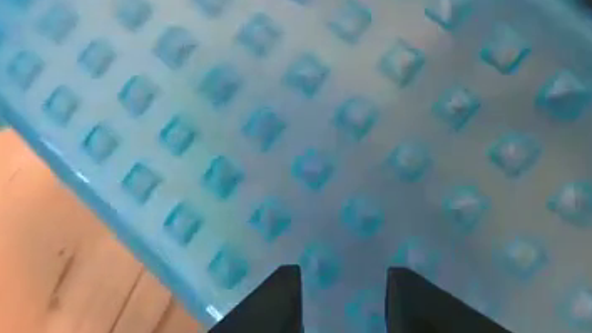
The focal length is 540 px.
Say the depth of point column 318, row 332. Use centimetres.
Point column 318, row 332 sits about 12.7 cm away.
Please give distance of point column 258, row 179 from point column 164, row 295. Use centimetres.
That's roughly 8.8 cm.
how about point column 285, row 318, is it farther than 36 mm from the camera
yes
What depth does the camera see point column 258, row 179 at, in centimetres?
Roughly 13.4 cm from the viewpoint.
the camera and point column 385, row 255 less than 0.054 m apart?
no
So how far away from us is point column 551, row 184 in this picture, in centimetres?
Close to 12.0 cm.
